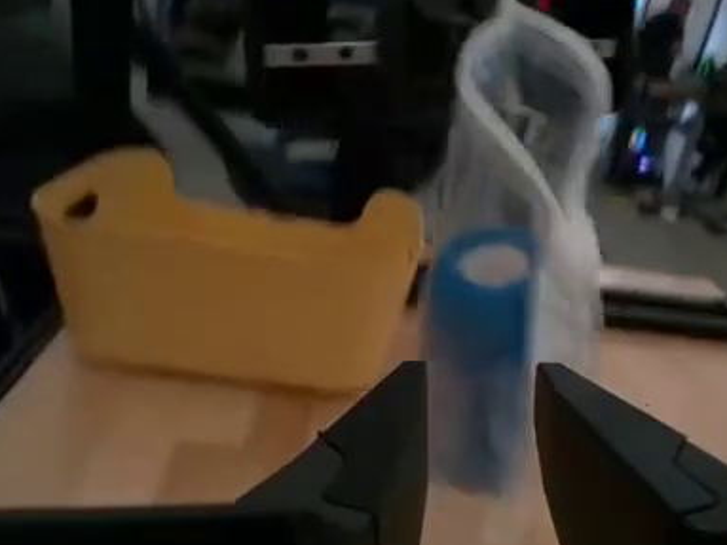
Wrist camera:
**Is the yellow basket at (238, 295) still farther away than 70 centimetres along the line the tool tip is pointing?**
No

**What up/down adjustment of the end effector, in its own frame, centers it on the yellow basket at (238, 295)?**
10.0 centimetres down

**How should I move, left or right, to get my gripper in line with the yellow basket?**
Left

